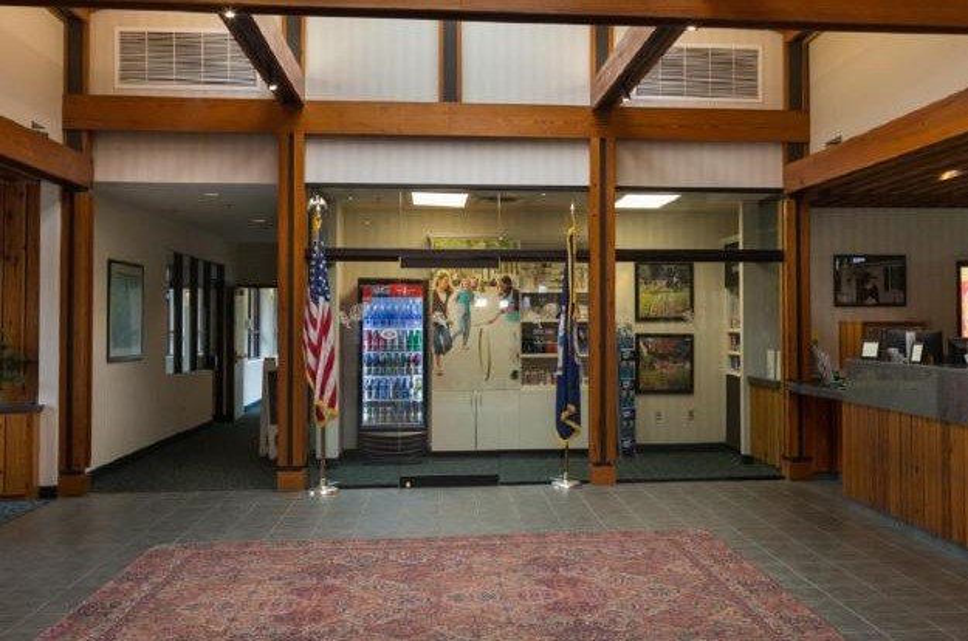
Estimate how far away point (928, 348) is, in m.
5.89
